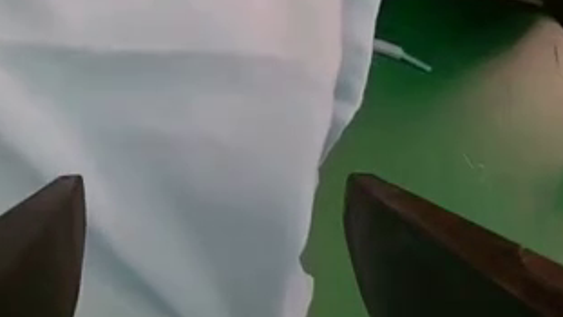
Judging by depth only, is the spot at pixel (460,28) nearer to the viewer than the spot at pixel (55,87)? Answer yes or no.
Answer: No.
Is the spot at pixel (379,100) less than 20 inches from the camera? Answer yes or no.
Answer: Yes.
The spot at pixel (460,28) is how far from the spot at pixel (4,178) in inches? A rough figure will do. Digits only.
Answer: 10
